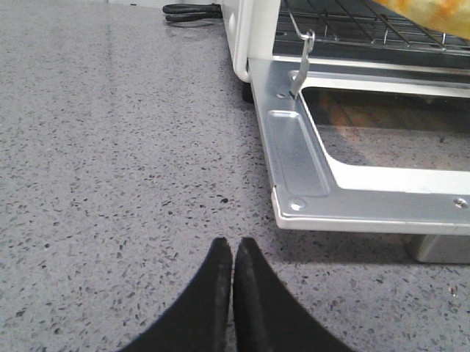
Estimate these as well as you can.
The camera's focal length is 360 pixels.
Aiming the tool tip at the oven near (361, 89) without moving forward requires 9.2 centimetres to the right and 2.9 centimetres up.
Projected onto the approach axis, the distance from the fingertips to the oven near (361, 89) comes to 16.0 centimetres.
